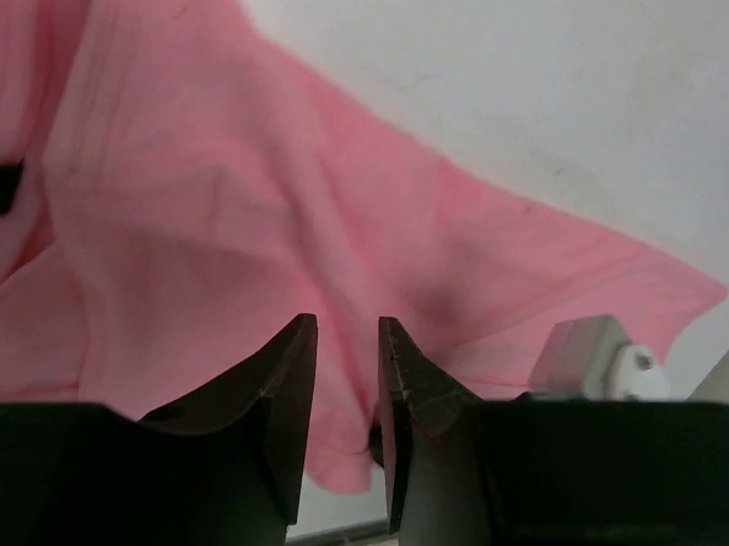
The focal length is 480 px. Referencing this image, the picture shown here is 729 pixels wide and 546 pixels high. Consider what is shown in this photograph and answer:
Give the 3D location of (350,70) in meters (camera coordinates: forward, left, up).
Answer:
(0.176, 0.005, 0.074)

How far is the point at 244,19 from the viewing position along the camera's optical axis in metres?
0.150

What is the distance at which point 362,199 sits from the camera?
204 millimetres

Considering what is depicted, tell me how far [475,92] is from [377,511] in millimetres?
326

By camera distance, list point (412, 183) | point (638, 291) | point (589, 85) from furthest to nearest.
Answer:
point (638, 291)
point (589, 85)
point (412, 183)

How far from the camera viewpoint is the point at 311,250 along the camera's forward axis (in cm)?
20.1

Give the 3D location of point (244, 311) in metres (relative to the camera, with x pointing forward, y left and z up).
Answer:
(0.208, 0.051, -0.016)

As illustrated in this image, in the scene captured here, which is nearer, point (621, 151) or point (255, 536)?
point (255, 536)

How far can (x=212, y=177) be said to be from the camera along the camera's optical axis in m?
0.166

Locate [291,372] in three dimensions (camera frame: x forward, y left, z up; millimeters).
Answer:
(104, 16, -21)

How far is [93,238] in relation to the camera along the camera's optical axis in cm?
15.9

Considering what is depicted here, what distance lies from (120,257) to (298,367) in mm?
91

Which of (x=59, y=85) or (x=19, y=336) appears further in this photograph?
(x=19, y=336)

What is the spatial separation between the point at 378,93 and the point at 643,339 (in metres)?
0.412

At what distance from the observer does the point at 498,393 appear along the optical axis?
36.4 centimetres

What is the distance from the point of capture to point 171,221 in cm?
16.9

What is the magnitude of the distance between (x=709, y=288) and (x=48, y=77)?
0.565 meters

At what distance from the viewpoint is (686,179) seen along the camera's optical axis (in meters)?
0.344

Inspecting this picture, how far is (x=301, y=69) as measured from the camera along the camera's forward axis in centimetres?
16.6

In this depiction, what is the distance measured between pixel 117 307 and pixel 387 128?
0.410 feet

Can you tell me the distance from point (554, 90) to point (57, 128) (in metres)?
0.210

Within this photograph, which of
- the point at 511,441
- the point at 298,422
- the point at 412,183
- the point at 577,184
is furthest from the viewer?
the point at 577,184

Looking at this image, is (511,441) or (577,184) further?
(577,184)
